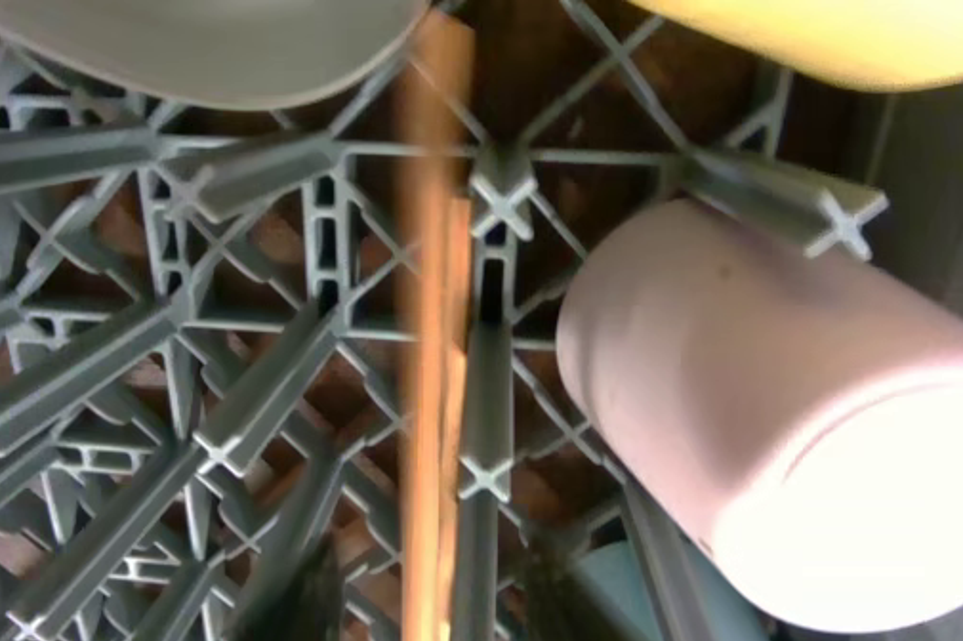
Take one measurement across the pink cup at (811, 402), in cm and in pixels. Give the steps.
Physical span ≈ 5.9 cm
Edges: (715, 560), (888, 277)
Apparent span = √((888 − 715)² + (560 − 277)²) = 332 px
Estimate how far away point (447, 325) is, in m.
0.180
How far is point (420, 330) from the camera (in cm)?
18.6
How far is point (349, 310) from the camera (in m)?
0.191
